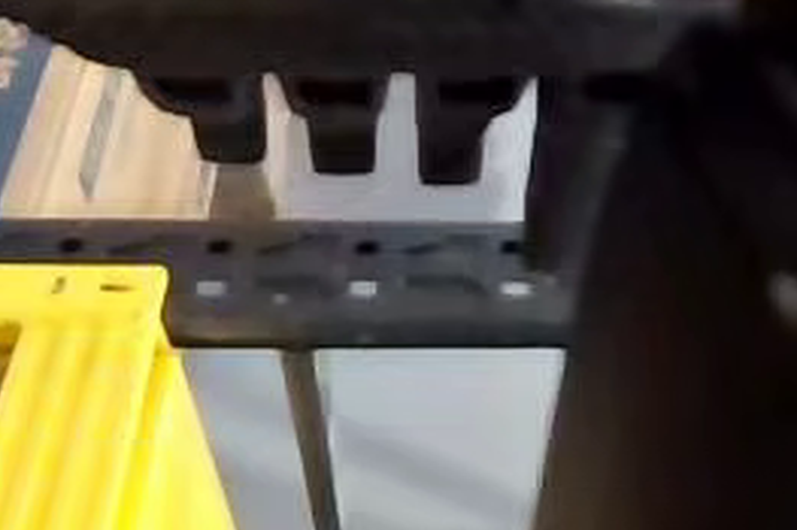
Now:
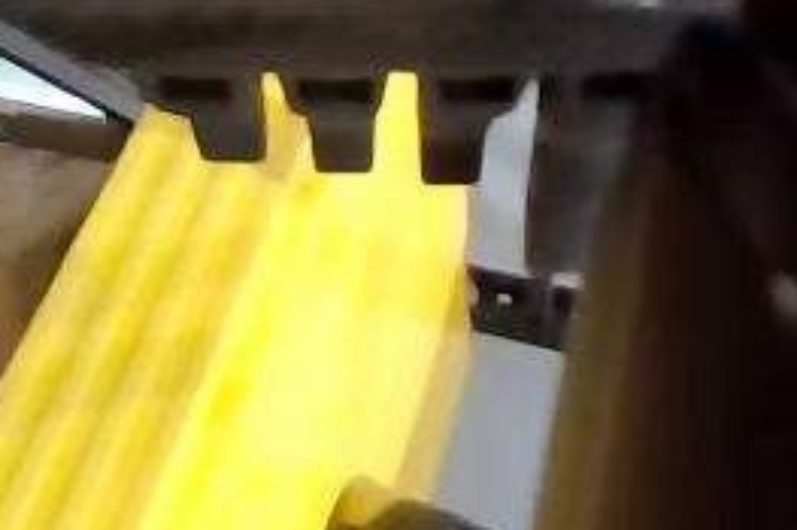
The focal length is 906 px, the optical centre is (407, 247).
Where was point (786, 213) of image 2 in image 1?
on the gripper
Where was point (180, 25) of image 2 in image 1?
on the gripper
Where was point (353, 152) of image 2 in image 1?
on the gripper
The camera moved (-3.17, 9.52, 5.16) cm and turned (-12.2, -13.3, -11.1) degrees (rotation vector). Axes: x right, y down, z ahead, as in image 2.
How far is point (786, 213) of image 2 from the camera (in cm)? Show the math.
In image 1: it moves with the camera, so can't triangulate
Depth by eye ≈ 4.7 cm
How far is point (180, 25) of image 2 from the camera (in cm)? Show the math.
In image 1: it moves with the camera, so can't triangulate
Depth by eye ≈ 6.1 cm
